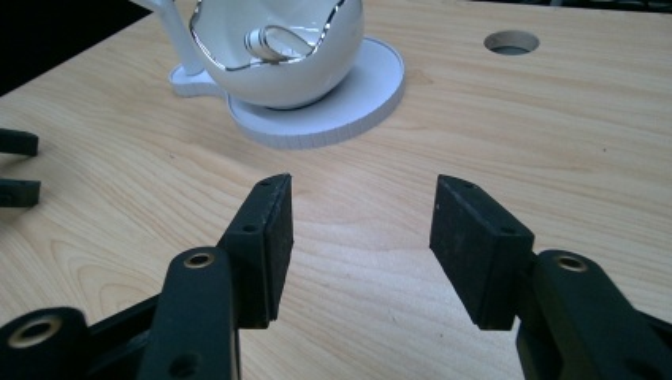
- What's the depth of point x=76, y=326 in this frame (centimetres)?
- About 5.5cm.
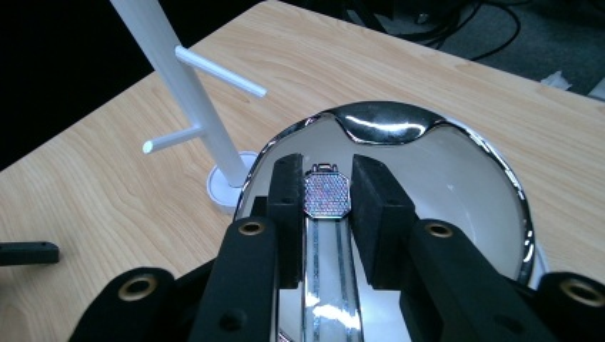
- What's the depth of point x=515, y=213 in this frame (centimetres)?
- About 12.4cm.
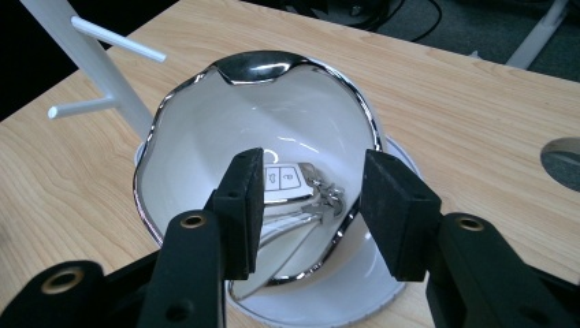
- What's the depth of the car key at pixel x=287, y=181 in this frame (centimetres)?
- About 19.5cm.
